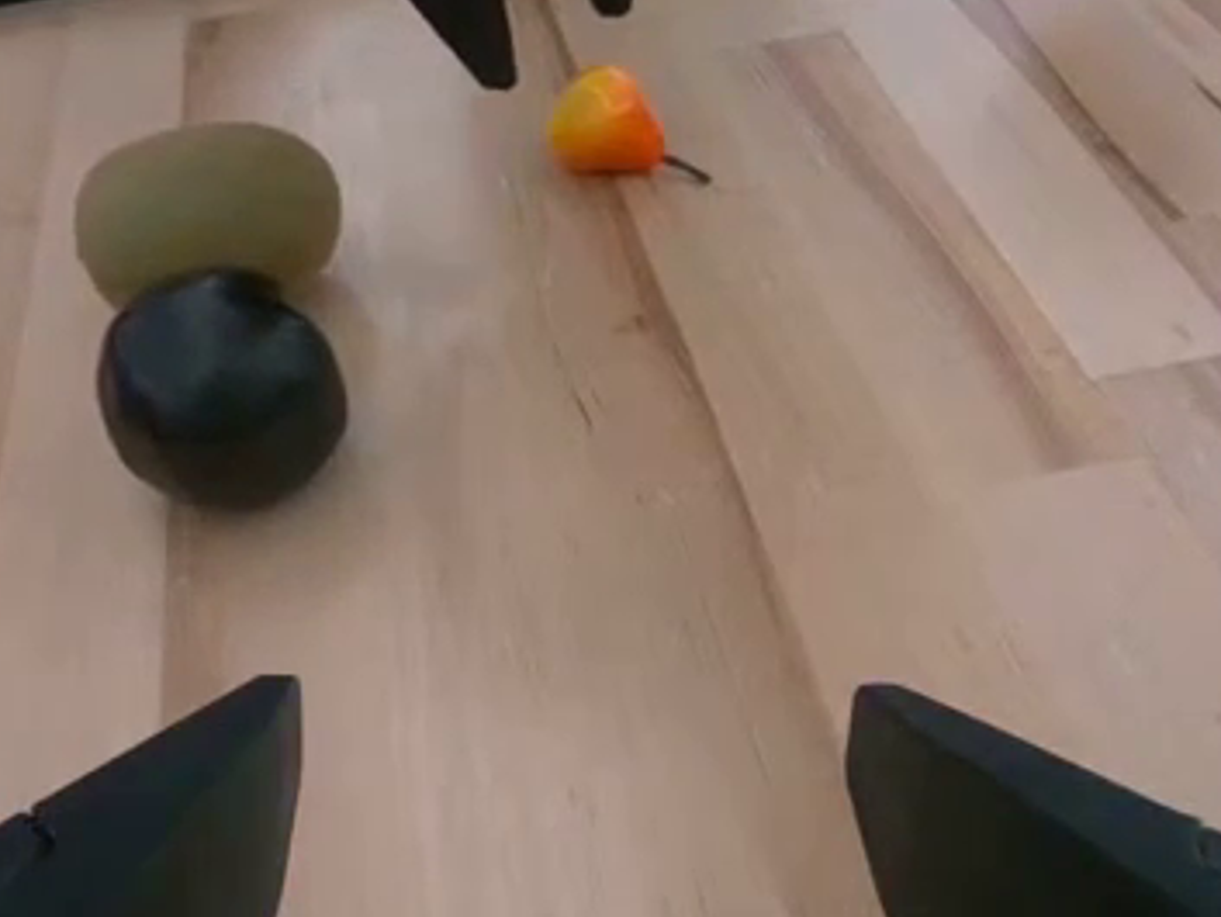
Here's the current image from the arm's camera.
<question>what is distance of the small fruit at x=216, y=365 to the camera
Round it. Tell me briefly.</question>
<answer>Looking through the camera, the small fruit at x=216, y=365 is about 10 inches away.</answer>
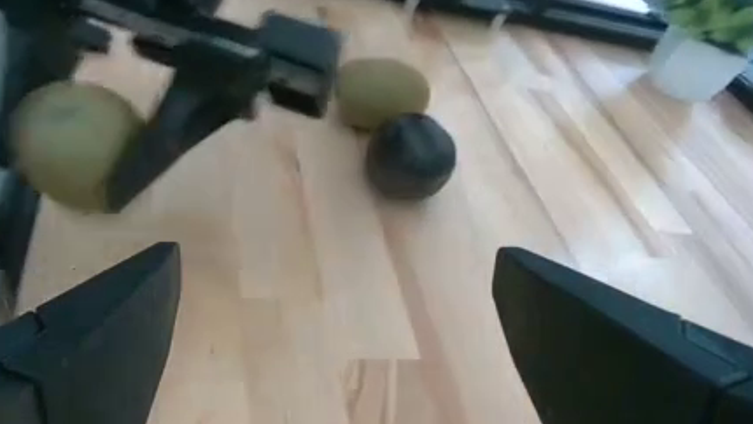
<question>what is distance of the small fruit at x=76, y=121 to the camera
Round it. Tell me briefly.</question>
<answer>Looking through the camera, the small fruit at x=76, y=121 is about 9 inches away.</answer>
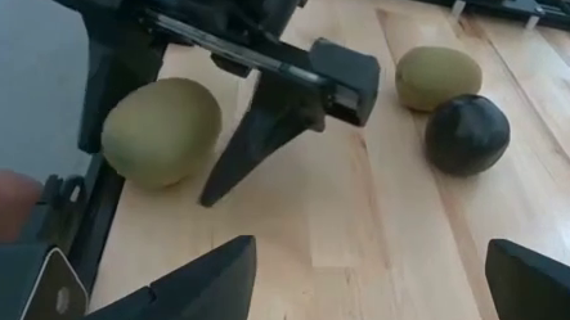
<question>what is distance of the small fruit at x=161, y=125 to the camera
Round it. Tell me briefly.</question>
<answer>Looking through the camera, the small fruit at x=161, y=125 is about 8 inches away.</answer>
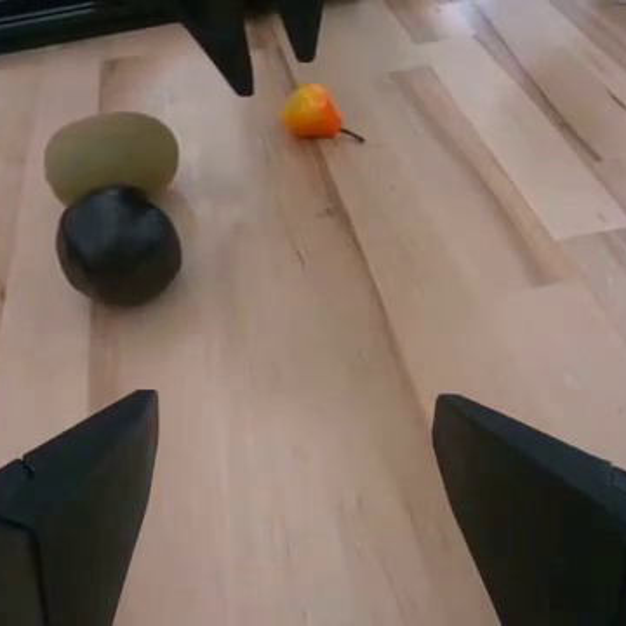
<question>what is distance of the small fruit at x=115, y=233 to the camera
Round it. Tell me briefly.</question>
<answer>Looking through the camera, the small fruit at x=115, y=233 is about 10 inches away.</answer>
